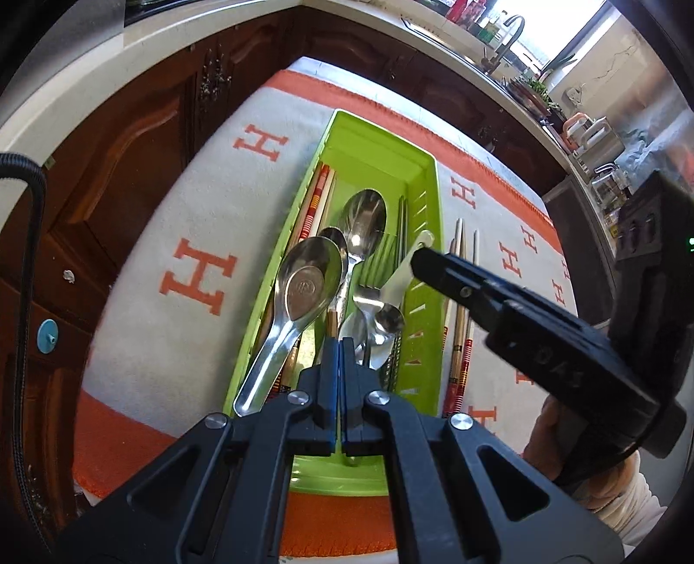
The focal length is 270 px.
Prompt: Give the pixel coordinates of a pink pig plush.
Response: This image doesn't seem to have a pink pig plush in it.

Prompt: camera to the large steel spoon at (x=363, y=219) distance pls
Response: 21.5 cm

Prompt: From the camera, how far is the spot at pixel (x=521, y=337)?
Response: 8.7 cm

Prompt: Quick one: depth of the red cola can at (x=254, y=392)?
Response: The camera can't see the red cola can from here.

